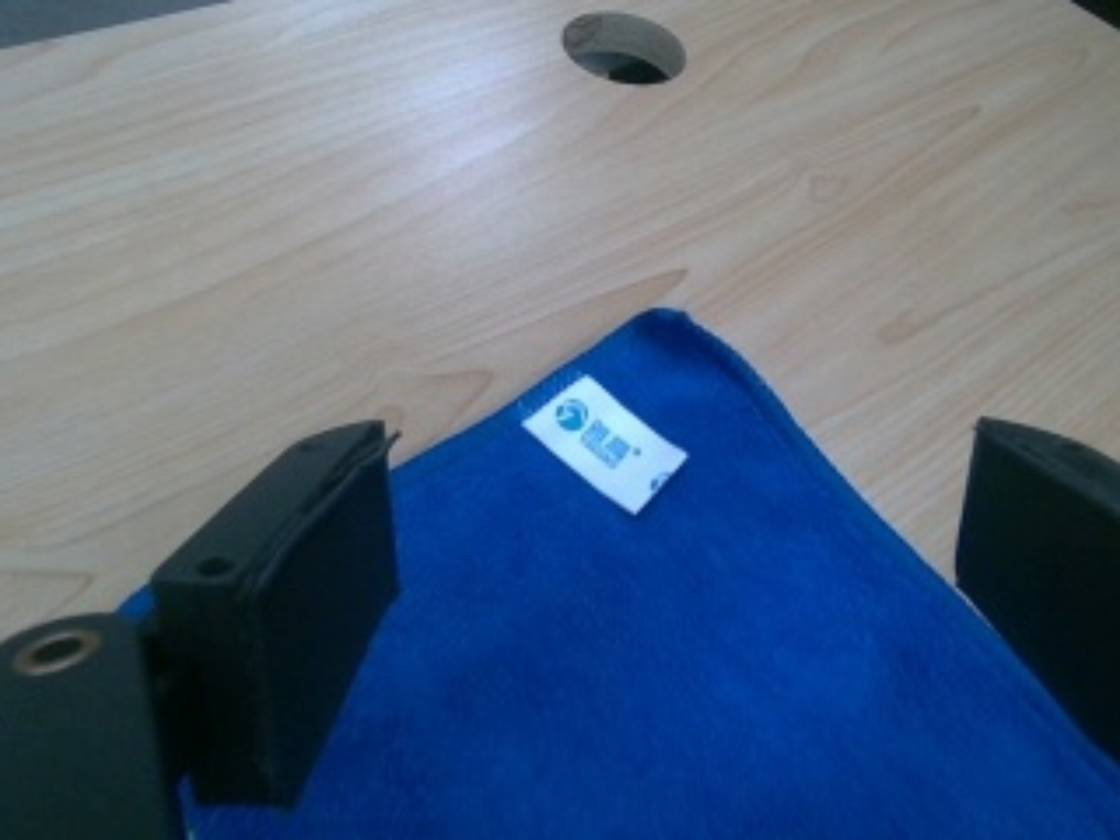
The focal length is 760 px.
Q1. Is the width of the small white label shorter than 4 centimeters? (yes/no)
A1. Yes

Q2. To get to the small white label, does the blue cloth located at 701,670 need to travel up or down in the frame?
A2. Up

